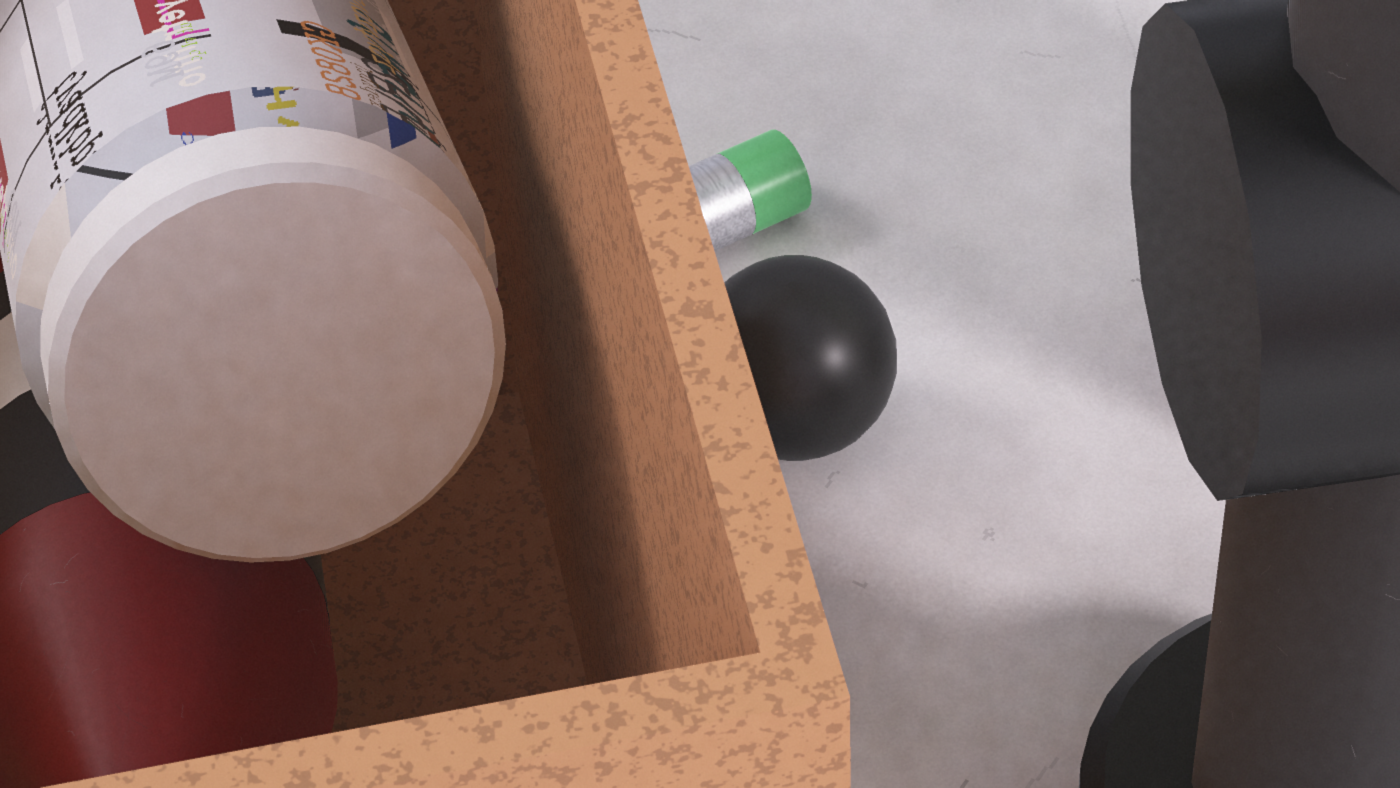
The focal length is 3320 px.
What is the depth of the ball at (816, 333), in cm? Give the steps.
Real size ~ 3.8 cm
Opposite edges: (793, 255), (850, 444)
Size in the image = sqrt((850 - 793)**2 + (444 - 255)**2) = 197 px
Depth = focal length * real size / size in the image = 3320 * 3.8 / 197 = 64.0 cm
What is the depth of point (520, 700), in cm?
33.4
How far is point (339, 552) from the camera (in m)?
0.634
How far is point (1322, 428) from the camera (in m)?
0.428
